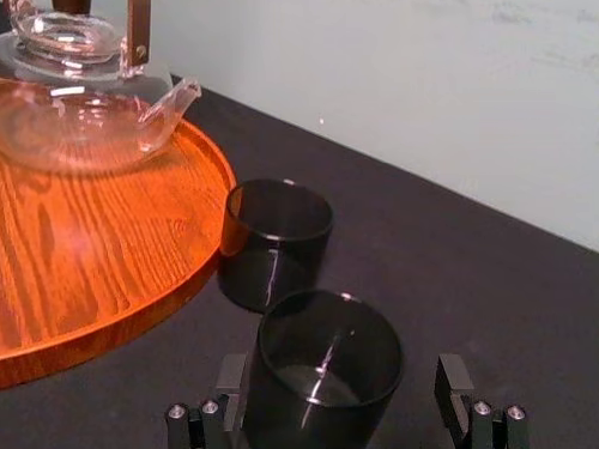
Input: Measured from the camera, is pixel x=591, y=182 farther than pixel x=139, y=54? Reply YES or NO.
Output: YES.
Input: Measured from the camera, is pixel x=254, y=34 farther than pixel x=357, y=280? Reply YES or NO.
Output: YES.
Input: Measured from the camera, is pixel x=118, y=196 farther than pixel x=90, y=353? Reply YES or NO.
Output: YES.
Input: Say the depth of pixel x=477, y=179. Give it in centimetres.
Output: 46.4 cm.
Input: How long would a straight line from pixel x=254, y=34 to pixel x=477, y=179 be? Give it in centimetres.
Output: 28.4 cm.
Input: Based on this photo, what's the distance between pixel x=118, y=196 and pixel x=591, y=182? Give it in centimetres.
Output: 40.5 cm.
